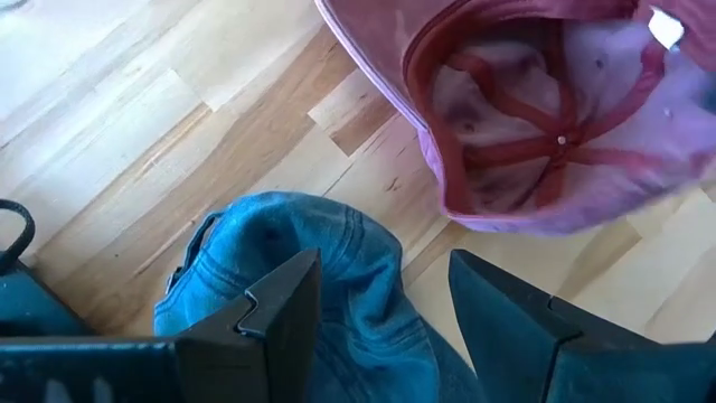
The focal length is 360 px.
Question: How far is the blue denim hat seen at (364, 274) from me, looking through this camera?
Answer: 8.3 in.

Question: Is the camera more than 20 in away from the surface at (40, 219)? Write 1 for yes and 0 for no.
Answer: 0

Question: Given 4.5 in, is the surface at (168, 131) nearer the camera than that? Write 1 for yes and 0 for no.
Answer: 0

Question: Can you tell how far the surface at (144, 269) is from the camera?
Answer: 9.8 in.

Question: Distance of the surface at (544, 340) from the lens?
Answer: 2.5 in.

